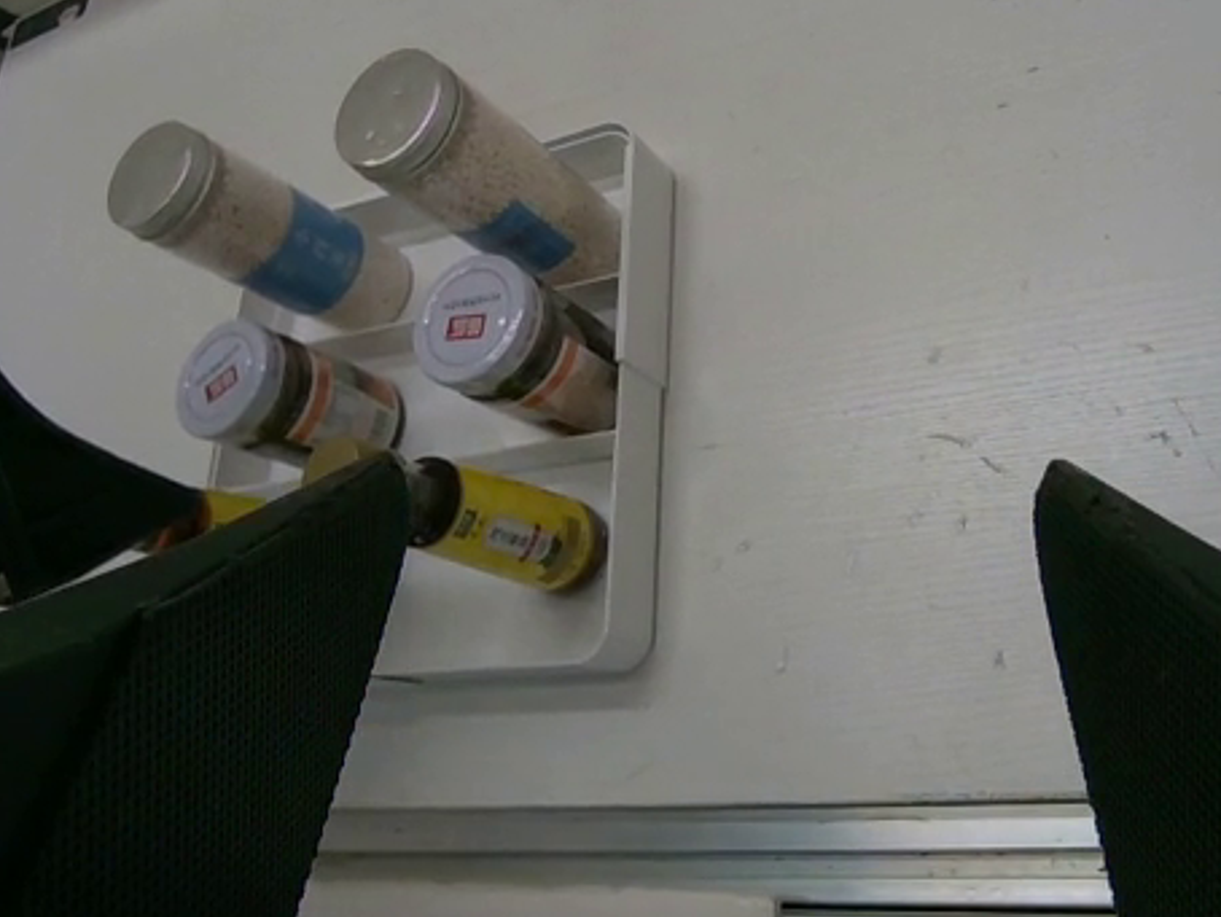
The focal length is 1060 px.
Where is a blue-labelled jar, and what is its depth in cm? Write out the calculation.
Position in the image: (184, 192)
Edges: (123, 161), (404, 302)
Size in pixels = sqrt((404 - 123)^2 + (302 - 161)^2) = 314 px
Real size: about 15.5 cm
Depth = focal length * real size / size in pixels = 1060 * 15.5 / 314 = 52.3 cm
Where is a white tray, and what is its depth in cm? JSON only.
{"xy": [466, 627], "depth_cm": 51.7}
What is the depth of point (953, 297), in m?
0.465
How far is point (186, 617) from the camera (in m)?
0.094
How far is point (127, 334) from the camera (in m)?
0.735
